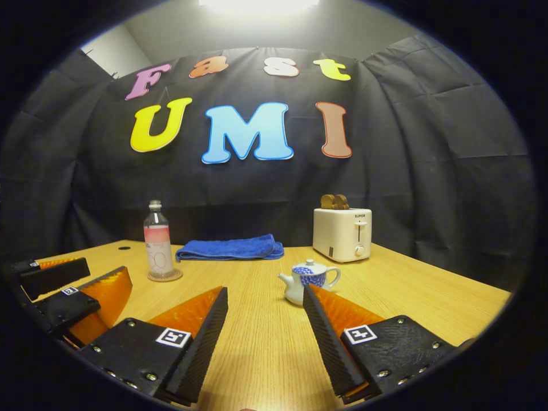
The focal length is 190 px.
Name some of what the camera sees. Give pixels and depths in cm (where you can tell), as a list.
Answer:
- bottle (158, 242): 33.2 cm
- teapot (308, 281)

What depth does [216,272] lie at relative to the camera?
0.419 meters

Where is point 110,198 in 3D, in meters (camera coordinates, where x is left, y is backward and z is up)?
(0.750, -0.584, 0.045)

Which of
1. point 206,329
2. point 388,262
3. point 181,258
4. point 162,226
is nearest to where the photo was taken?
point 206,329

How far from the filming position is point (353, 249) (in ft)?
1.467

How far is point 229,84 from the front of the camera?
2.232 ft

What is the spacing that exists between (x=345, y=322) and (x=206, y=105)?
89.2 cm

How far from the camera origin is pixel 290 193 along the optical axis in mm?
681

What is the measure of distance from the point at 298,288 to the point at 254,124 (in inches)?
26.55

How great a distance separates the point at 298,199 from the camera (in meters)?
0.685

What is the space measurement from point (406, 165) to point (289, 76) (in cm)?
74.0

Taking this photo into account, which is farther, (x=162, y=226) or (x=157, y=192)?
(x=157, y=192)

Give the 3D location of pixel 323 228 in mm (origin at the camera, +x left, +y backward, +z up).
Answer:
(-155, -550, -79)

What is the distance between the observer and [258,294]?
31.1cm

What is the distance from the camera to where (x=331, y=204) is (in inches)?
21.39

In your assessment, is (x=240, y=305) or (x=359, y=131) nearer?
(x=240, y=305)

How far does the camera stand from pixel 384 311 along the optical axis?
0.664 feet

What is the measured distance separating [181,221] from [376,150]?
0.910 meters
